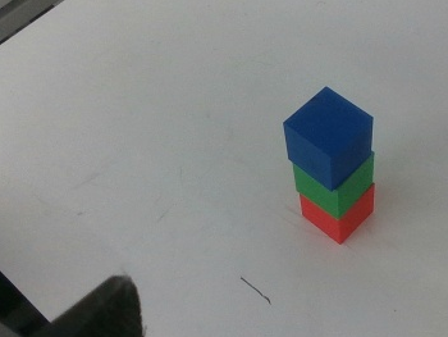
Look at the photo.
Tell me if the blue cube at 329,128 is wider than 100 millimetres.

no

